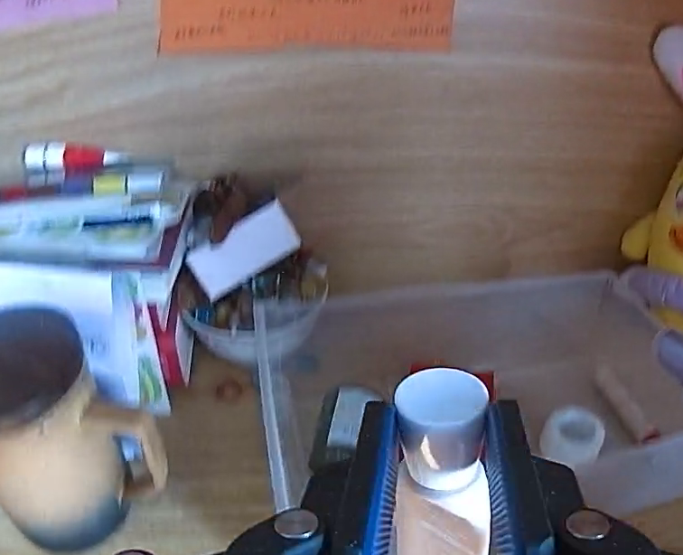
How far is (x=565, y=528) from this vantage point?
0.242 ft

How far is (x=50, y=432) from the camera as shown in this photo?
22.7 cm

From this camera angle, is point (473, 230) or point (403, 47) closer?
point (403, 47)

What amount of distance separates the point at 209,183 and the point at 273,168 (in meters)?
0.050

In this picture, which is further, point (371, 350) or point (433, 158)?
point (433, 158)

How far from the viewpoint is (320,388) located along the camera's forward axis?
38.4 cm

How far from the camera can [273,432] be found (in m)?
0.256

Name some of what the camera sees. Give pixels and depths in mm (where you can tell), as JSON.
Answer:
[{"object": "white tape roll", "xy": [571, 435], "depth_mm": 315}, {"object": "clear plastic bin", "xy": [661, 464]}, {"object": "silver cap", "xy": [442, 430], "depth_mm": 111}, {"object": "brown mug", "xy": [28, 428], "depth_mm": 218}, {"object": "small bowl", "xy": [256, 317], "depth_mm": 331}]

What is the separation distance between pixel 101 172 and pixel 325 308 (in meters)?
0.187

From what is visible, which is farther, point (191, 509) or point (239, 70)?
point (239, 70)

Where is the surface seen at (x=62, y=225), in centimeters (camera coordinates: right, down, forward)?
(-17.1, -3.1, 30.7)

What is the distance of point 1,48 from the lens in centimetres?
33.2

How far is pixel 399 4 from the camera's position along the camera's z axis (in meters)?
0.358

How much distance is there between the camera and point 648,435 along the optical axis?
0.323m

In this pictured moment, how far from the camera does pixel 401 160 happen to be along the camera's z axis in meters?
0.423

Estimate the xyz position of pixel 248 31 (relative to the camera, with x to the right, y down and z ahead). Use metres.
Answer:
(-0.070, -0.170, 0.358)

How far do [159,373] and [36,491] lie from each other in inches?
5.31

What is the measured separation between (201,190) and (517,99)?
0.252 meters
